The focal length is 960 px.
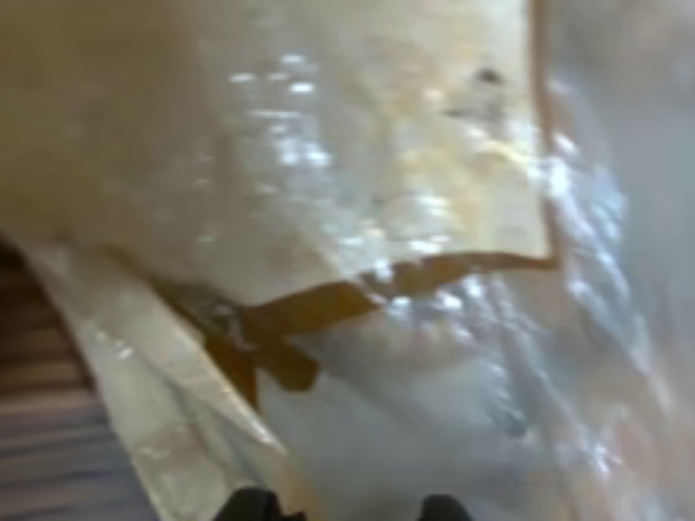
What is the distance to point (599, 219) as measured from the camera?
119 mm

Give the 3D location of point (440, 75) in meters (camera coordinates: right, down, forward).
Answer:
(0.011, -0.021, 0.109)

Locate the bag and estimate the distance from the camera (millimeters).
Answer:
[575,113], 115 millimeters

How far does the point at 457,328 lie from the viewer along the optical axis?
0.119 m

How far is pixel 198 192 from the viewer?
0.355 feet

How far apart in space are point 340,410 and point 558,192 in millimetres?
38

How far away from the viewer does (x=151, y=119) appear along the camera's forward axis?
0.105 meters

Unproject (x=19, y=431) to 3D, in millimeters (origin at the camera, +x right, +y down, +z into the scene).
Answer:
(-39, 20, 113)

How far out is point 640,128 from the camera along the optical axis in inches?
4.64

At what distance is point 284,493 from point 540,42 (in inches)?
2.49

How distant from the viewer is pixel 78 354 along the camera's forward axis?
0.369 feet

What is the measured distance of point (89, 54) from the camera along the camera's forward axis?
0.334 feet

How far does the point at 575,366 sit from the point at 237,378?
0.143 feet

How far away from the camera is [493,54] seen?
110 mm

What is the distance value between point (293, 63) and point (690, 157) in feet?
0.172
